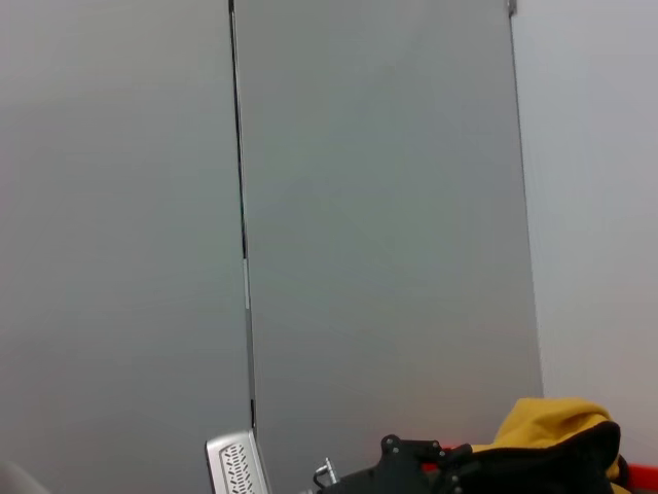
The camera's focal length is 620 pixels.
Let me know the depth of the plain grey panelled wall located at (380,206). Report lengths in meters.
I'd estimate 0.821 meters.
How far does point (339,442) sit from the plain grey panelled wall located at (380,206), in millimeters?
The distance is about 302 millimeters.
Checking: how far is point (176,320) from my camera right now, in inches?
29.1 inches or so.
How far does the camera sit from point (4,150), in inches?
It's about 28.8 inches away.
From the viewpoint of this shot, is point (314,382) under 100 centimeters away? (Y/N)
Y
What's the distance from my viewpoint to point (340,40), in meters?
The depth is 0.850 meters.
